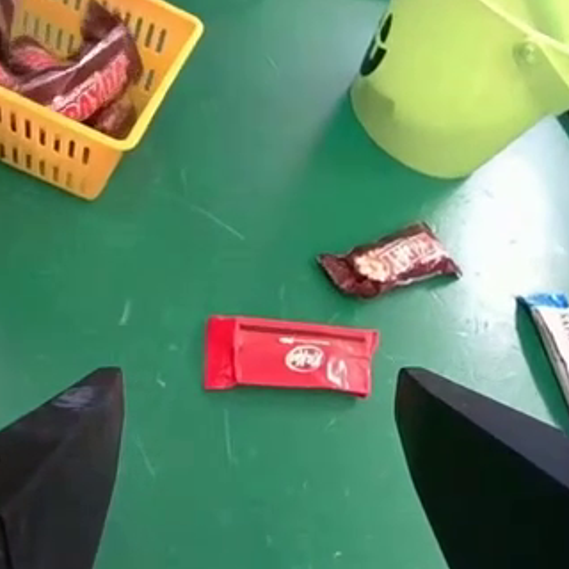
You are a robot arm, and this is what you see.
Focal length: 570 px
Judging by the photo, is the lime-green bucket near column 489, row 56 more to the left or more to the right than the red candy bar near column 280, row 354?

right

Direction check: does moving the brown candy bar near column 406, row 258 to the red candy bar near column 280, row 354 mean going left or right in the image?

left

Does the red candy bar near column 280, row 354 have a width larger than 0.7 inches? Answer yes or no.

yes

